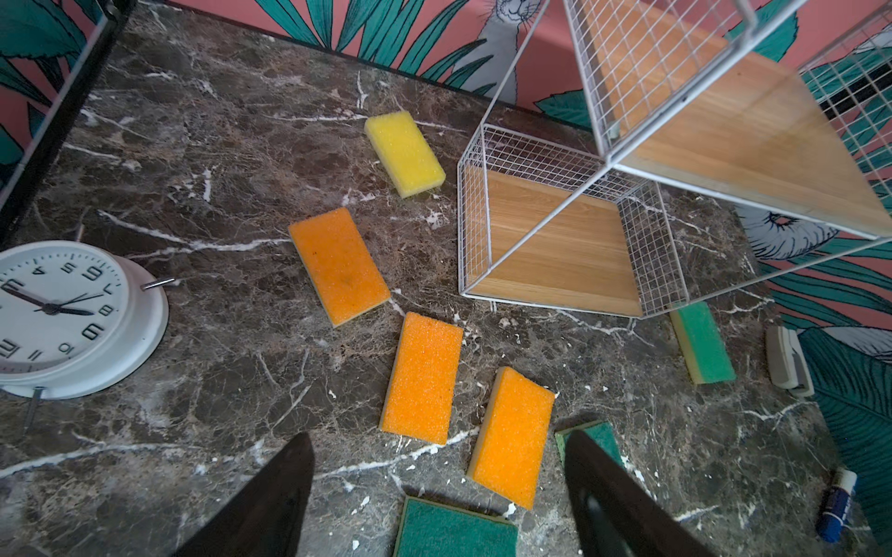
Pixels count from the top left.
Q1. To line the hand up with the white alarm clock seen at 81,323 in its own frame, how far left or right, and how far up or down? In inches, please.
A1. Left 10.7 in; down 2.2 in.

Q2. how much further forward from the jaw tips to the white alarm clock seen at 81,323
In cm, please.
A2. 13.4 cm.

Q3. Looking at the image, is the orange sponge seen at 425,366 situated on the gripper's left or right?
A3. Left.

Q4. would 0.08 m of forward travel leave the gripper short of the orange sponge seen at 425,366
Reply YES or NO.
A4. YES.

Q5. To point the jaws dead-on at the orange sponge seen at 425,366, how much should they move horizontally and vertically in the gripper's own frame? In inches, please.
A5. Left 0.5 in; down 5.9 in.

